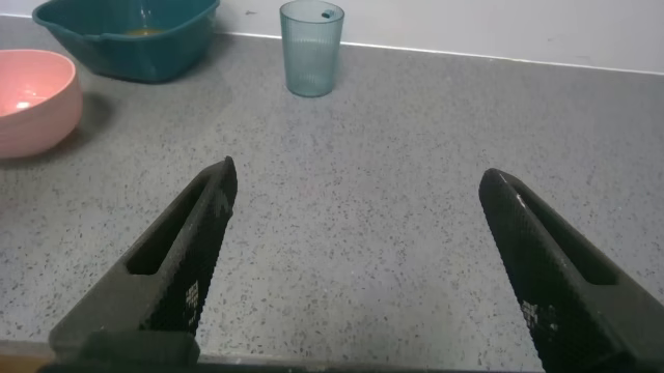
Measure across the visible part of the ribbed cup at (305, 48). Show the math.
Actual size: about 7.3 cm
Opposite edges: (283, 48), (338, 48)
Size in the image = 338 - 283 = 55 px
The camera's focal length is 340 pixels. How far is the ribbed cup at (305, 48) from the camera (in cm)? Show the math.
Distance = focal length * actual size / size in the image = 340 * 7.3 / 55 = 45.1 cm
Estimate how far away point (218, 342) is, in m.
0.246
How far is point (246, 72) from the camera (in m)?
0.532
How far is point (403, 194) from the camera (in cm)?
36.5
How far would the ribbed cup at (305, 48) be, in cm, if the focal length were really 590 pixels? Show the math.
Distance = focal length * actual size / size in the image = 590 * 7.3 / 55 = 78.3 cm
